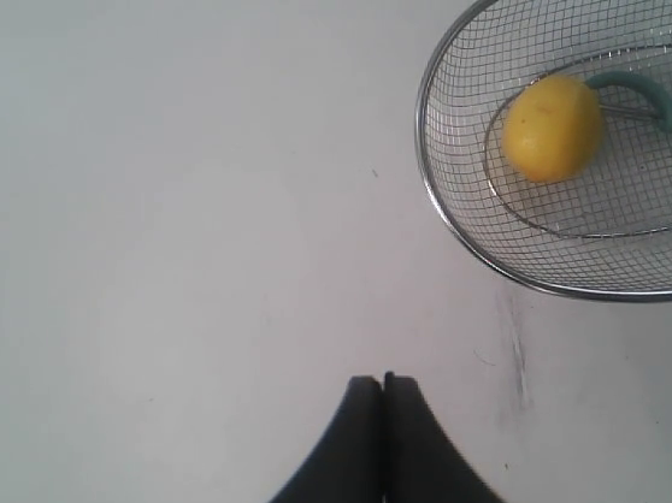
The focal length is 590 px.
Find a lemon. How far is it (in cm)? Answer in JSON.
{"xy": [553, 123], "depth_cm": 33.7}
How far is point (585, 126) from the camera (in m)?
0.340
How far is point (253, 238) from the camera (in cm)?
39.8
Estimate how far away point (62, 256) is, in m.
0.394
